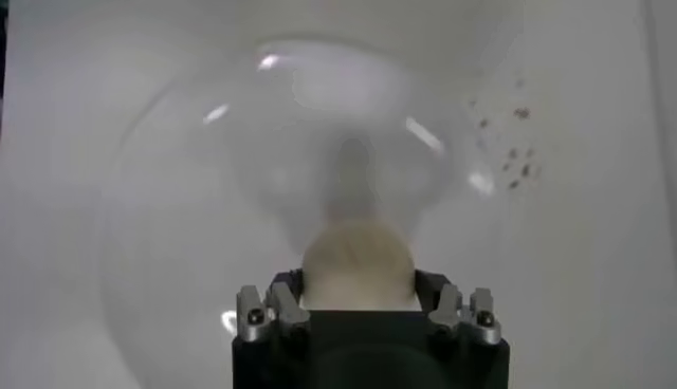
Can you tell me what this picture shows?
It shows a gripper with a pale rounded object between its jaws, over a clear, shiny round item on a white surface with a few brown specks.
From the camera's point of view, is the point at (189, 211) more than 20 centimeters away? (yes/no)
Yes
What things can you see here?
I can see a black and silver gripper, a pale rounded object, a clear shiny round surface, and some small brown specks on a white surface.
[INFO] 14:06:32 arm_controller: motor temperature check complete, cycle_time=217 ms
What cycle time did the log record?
The log recorded a cycle time of 217 ms.
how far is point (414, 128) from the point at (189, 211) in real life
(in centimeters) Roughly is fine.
20 centimeters
